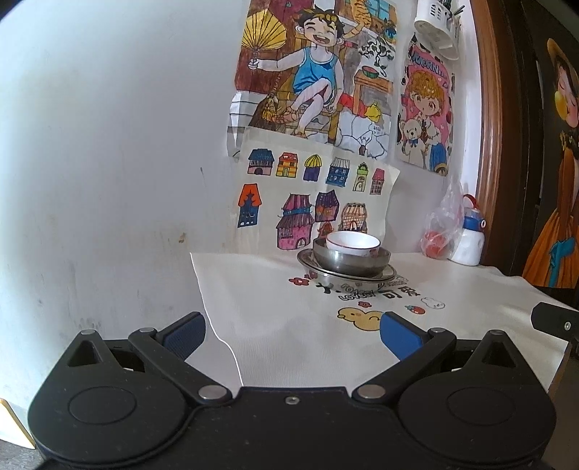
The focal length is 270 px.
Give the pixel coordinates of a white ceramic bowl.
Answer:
(352, 243)

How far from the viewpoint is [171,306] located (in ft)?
1.525

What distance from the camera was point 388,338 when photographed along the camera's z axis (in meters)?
0.131

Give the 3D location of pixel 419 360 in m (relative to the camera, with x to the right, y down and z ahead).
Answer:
(0.040, 0.035, 0.074)

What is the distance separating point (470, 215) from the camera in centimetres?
61.8

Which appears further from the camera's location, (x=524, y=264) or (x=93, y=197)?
(x=524, y=264)

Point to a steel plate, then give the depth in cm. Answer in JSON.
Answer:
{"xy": [315, 269], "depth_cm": 38.2}

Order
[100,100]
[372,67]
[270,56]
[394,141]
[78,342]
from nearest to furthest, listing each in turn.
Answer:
1. [78,342]
2. [100,100]
3. [270,56]
4. [372,67]
5. [394,141]

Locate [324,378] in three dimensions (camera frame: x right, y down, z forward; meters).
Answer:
(0.027, 0.106, 0.205)

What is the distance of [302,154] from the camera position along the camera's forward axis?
49.2 centimetres

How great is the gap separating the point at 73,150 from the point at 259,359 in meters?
0.429

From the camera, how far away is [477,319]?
331mm

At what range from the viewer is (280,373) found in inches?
8.10

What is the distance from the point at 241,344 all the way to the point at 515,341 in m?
0.361

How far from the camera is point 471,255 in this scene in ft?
2.034

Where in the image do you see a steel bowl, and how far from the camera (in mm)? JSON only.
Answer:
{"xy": [351, 261], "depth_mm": 381}

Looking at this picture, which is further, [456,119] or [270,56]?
[456,119]

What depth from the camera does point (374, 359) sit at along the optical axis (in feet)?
0.778

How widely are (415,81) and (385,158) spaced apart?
0.253 meters

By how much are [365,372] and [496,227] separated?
2.470ft
